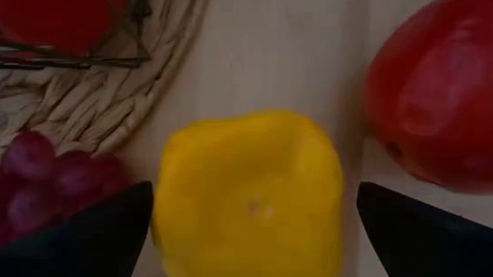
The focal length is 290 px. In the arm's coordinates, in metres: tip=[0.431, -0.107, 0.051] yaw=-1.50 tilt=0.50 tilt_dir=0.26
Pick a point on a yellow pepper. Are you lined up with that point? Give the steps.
Yellow pepper: at (251, 203)
Going straight down, the gripper lands at: (261, 197)
Error right in the picture ≈ -0.003 m
Error up in the picture ≈ -0.002 m
Picture right, in the arm's axes = (cos(yaw), sin(yaw)) = (cos(-1.50), sin(-1.50)) = (0.071, -0.997)
Picture up, in the arm's axes = (-sin(yaw), cos(yaw)) = (0.997, 0.071)
Move = error right * picture right + error up * picture up = -0.003 * (0.071, -0.997) + (-0.002) * (0.997, 0.071) = (-0.002, 0.003) m
New position = tip + move = (0.431, -0.107) + (-0.002, 0.003) = (0.429, -0.104) m
Length of the move = sqrt((-0.002)^2 + 0.003^2) = 0.004 m
Lined up (within 0.02 m)? 0.004 < 0.02, so yes
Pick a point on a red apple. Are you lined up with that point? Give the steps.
Red apple: at (447, 91)
Going straight down, the gripper lands at: (261, 197)
Error right in the picture ≈ 0.064 m
Error up in the picture ≈ 0.036 m
Picture right, in the arm's axes = (cos(yaw), sin(yaw)) = (cos(-1.50), sin(-1.50)) = (0.071, -0.997)
Picture up, in the arm's axes = (-sin(yaw), cos(yaw)) = (0.997, 0.071)
Move = error right * picture right + error up * picture up = 0.064 * (0.071, -0.997) + 0.036 * (0.997, 0.071) = (0.040, -0.061) m
New position = tip + move = (0.431, -0.107) + (0.040, -0.061) = (0.471, -0.168) m
Length of the move = sqrt(0.040^2 + (-0.061)^2) = 0.073 m
Lined up (within 0.02 m)? 0.073 >= 0.02, so no
